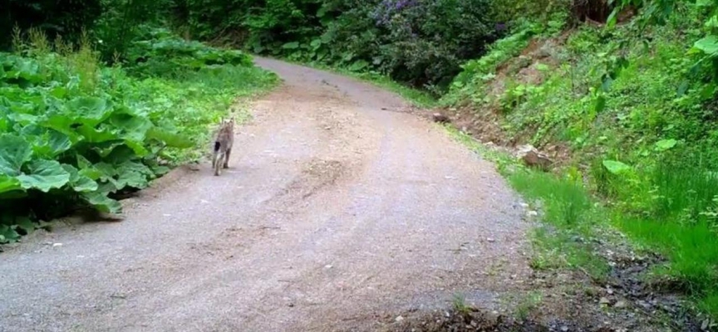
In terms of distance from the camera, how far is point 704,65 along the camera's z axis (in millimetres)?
5035

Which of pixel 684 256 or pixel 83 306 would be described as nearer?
pixel 83 306

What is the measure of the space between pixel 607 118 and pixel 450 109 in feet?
20.0

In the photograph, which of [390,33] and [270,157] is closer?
[270,157]

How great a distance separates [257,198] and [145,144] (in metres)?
1.73

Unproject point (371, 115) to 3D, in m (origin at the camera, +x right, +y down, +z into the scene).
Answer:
(0.24, -0.99, 15.73)

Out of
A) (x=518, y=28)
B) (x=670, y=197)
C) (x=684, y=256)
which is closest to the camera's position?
(x=684, y=256)

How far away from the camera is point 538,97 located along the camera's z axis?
14188mm

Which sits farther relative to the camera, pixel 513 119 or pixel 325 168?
pixel 513 119

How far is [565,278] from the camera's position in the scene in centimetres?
627

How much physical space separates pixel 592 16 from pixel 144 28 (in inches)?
479

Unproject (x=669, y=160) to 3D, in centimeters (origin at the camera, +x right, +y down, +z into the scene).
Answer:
(372, -6, 955)

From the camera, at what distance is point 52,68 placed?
12547 millimetres

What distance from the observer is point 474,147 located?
12.6 metres

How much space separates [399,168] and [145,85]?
21.3 feet

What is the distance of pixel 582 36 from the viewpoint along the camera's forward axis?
1586 centimetres

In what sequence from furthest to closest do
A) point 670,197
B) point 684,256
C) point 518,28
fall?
1. point 518,28
2. point 670,197
3. point 684,256

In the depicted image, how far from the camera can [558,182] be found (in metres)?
9.66

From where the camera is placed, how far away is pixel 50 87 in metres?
10.8

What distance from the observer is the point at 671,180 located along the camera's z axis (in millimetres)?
8617

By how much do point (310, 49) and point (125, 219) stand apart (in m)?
22.9

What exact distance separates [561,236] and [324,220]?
222 centimetres

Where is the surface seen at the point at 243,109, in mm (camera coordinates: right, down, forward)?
(-2147, -1046, 14859)
